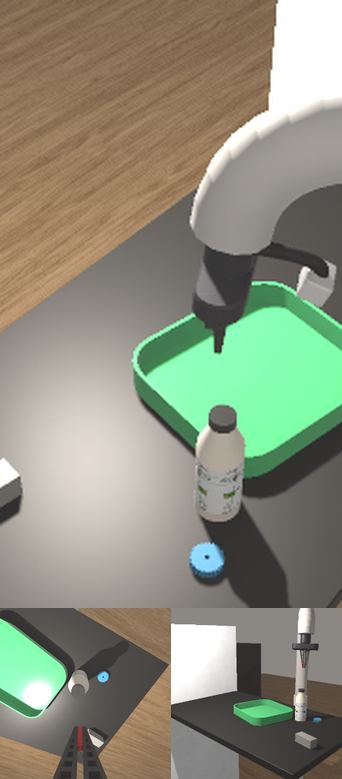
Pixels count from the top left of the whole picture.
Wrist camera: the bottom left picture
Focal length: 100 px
more remote of the bottle at (78,688) and the gear at (101,675): the gear
Euclidean distance the bottle at (78,688) to the spot at (152,640): 47.4in
camera range to the tray at (14,668): 13.0in
range delta the block at (95,738) minus the spot at (18,654): 3.8in
